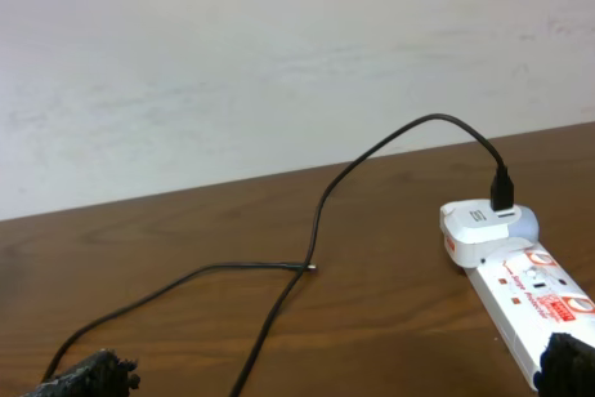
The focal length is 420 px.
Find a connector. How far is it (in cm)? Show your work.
Pixel: (501, 200)
Edge pixels: (502, 166), (502, 210)
Apparent size = 210 − 166 = 44 px
Actual size ≈ 3.6 cm
Distance = focal length × actual size ÷ apparent size = 420 × 3.6 ÷ 44 = 34.4 cm
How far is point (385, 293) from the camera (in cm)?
36.1
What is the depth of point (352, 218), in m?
0.475
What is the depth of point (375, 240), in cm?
43.2
